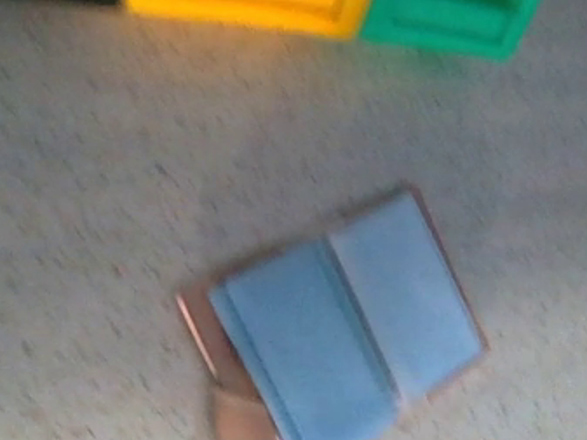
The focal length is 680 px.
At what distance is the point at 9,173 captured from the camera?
0.881ft

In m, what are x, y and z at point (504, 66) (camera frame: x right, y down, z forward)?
(0.142, -0.102, 0.465)

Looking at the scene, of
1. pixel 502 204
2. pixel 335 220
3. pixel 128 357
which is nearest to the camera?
pixel 128 357

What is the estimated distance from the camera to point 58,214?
0.898 ft

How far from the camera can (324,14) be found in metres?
0.337

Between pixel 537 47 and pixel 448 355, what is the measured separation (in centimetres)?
25.6

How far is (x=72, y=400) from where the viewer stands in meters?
0.255

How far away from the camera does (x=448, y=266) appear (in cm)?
36.5

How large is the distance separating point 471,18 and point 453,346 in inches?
7.18

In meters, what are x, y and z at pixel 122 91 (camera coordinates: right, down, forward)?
(-0.075, -0.056, 0.305)

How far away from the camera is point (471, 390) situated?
0.368 m

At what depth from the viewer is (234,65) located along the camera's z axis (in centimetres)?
34.3

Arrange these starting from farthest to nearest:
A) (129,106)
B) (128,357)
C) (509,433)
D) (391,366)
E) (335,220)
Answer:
1. (509,433)
2. (335,220)
3. (391,366)
4. (129,106)
5. (128,357)

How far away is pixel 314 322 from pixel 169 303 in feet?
0.220

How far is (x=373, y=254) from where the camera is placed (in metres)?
0.344

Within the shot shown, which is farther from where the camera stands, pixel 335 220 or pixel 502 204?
pixel 502 204

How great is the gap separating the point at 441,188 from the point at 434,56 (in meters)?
0.087

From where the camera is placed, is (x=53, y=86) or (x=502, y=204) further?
(x=502, y=204)

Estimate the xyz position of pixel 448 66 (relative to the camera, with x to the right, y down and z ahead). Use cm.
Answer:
(9.7, -9.5, 43.2)

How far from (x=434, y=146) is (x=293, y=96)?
99 mm

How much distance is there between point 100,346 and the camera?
26.7 cm

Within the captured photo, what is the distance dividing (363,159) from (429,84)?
8.0 centimetres
